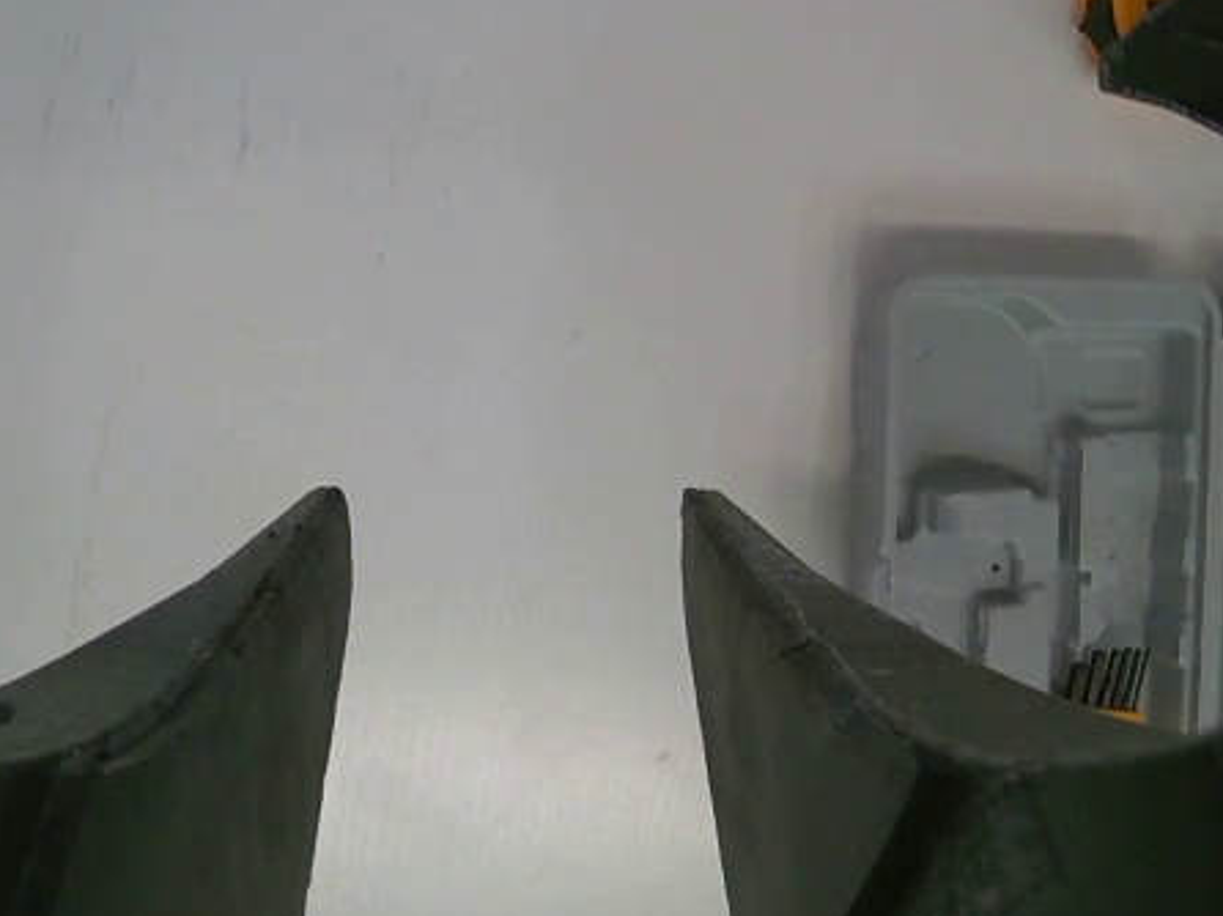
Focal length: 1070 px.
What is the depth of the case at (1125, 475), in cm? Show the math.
Actual span ≈ 12.0 cm
Opposite edges: (1121, 649), (1130, 282)
Span in pixels = √((1130 - 1121)² + (649 - 282)²) = 367 px
Depth = focal length · actual span / span in pixels = 1070 · 12.0 / 367 = 35.0 cm
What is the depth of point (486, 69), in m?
0.30
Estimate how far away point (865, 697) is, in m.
0.08
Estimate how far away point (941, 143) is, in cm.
33.5
